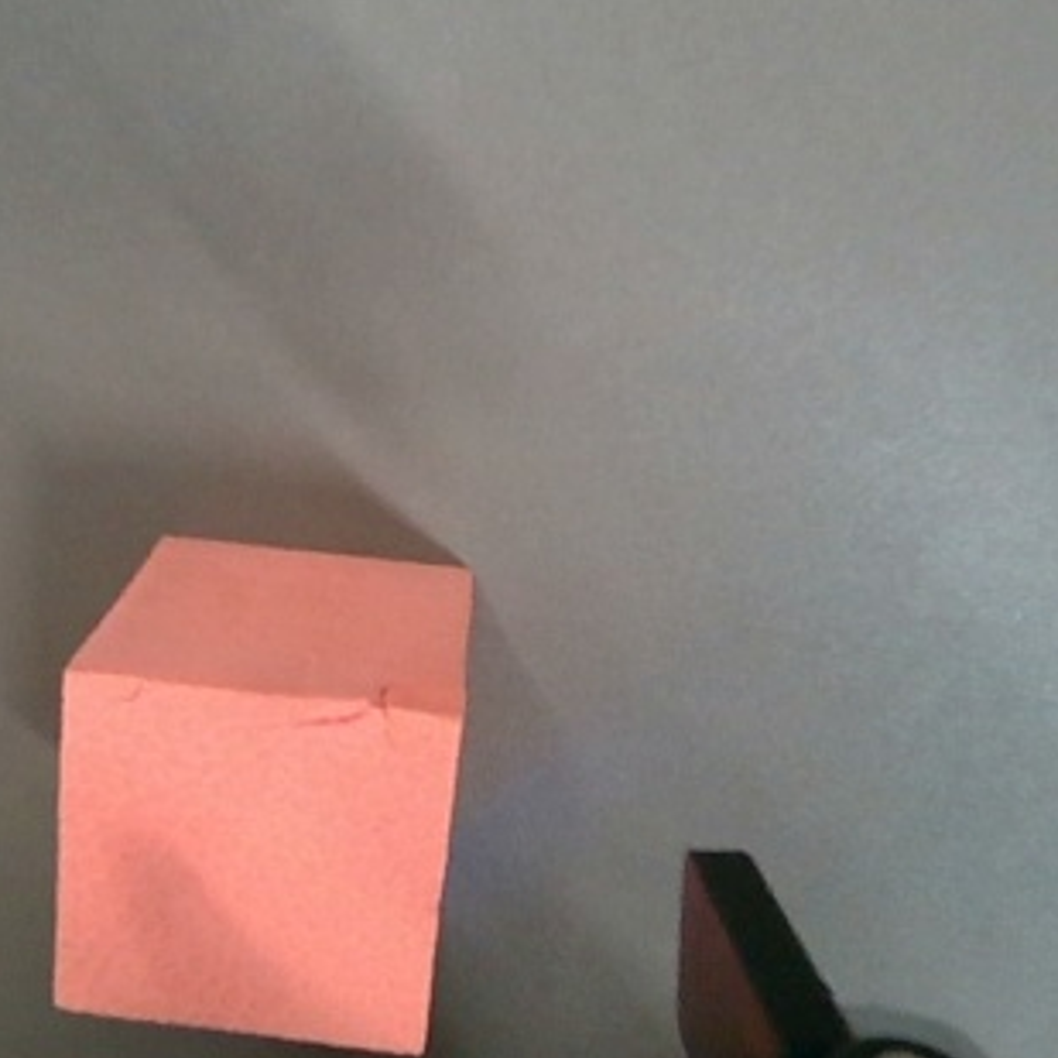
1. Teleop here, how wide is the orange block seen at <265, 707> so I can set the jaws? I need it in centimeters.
Around 5.8 cm across.
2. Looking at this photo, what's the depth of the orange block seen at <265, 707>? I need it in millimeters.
I'd say 193 mm.
